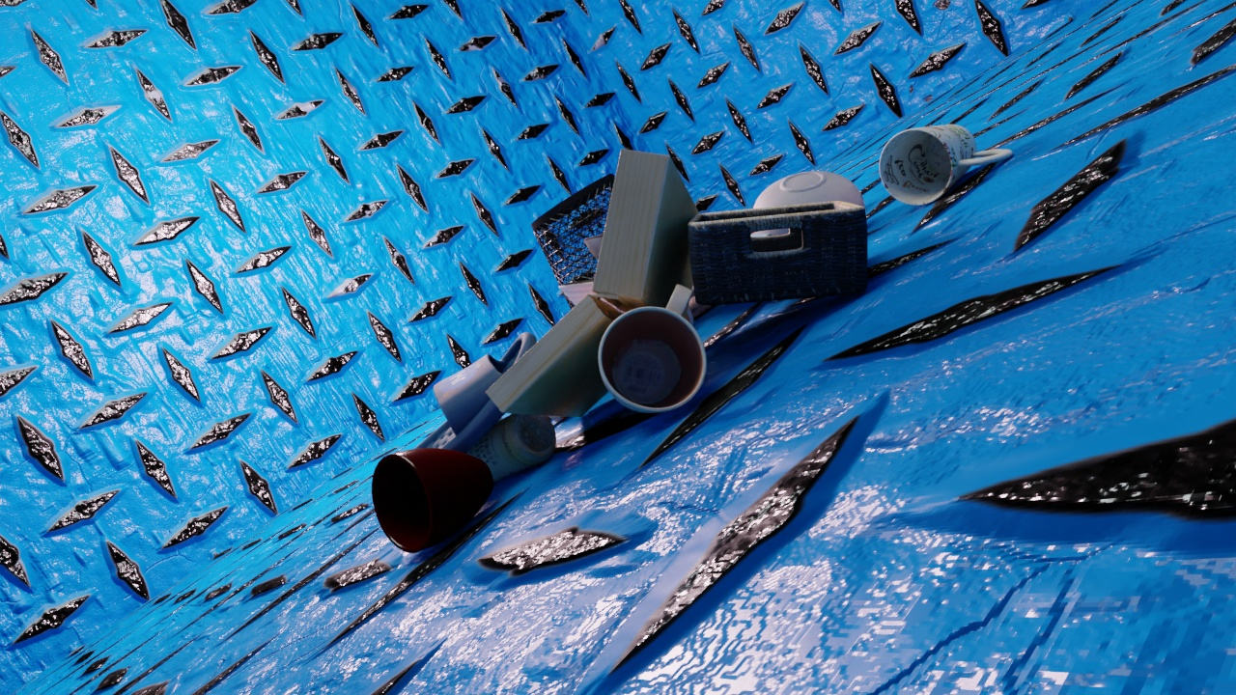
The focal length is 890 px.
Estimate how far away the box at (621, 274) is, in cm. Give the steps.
Edges: (667, 155), (523, 414)
Real size parallel to the image plane ≈ 28.4 cm
Size in the image = √((667 - 523)² + (414 - 155)²) = 296 px
Depth = focal length × real size / size in the image = 890 × 28.4 / 296 = 85.4 cm
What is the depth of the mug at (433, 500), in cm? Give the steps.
Edges: (372, 486), (494, 486)
Real size parallel to the image plane ≈ 10.9 cm
Size in the image = 494 - 372 = 122 px
Depth = focal length × real size / size in the image = 890 × 10.9 / 122 = 79.5 cm
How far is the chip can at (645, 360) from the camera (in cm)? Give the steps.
Edges: (596, 360), (706, 360)
Real size parallel to the image plane ≈ 13.3 cm
Size in the image = 706 - 596 = 110 px
Depth = focal length × real size / size in the image = 890 × 13.3 / 110 = 107.6 cm
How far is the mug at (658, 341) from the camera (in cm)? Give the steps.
Edges: (676, 286), (676, 408)
Real size parallel to the image plane ≈ 10.2 cm
Size in the image = 408 - 286 = 122 px
Depth = focal length × real size / size in the image = 890 × 10.2 / 122 = 74.4 cm
